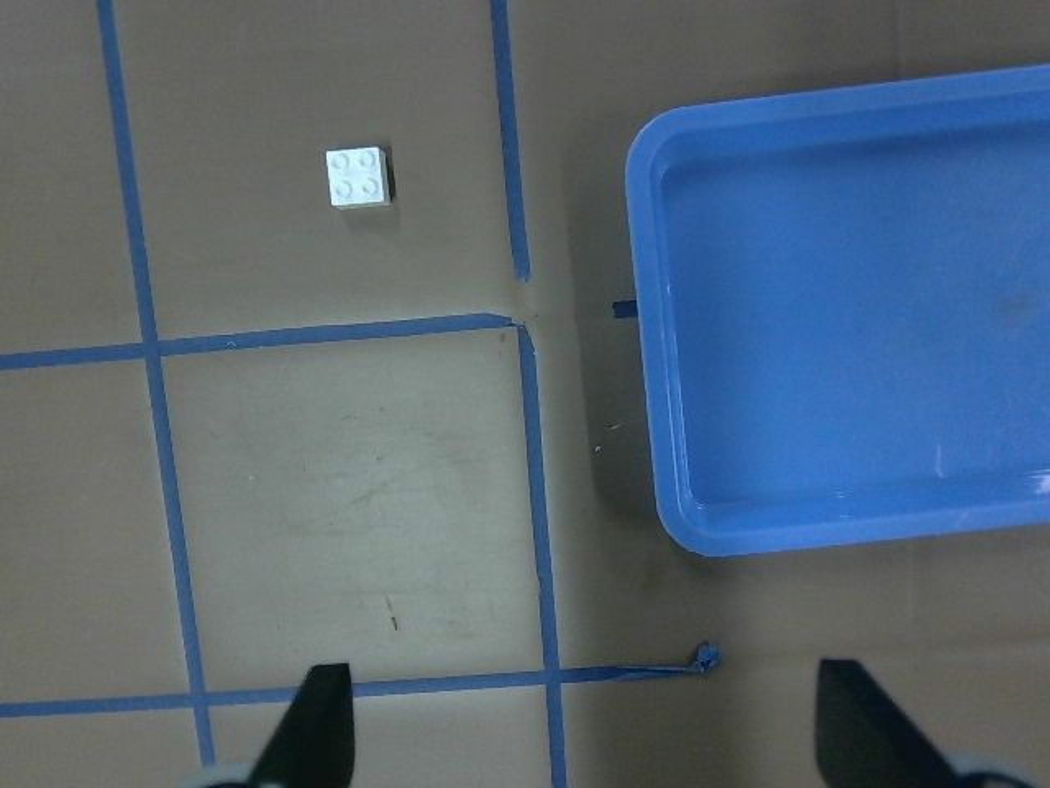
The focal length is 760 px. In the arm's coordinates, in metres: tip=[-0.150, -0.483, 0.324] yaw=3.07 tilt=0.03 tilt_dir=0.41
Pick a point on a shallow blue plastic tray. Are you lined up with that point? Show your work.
Shallow blue plastic tray: at (840, 245)
Going straight down, the gripper lands at: (562, 424)
Offset right in the picture ≈ 0.171 m
Offset up in the picture ≈ 0.113 m
Picture right, in the arm's axes = (cos(yaw), sin(yaw)) = (cos(3.07), sin(3.07)) = (-0.997, 0.072)
Picture up, in the arm's axes = (-sin(yaw), cos(yaw)) = (-0.072, -0.997)
Move = offset right · picture right + offset up · picture up = 0.171 · (-0.997, 0.072) + 0.113 · (-0.072, -0.997) = (-0.179, -0.100) m
New position = tip + move = (-0.150, -0.483) + (-0.179, -0.100) = (-0.329, -0.583) m
Length of the move = √((-0.179)² + (-0.100)²) = 0.205 m
Lined up (within 0.02 m)? 0.205 ≥ 0.02, so no
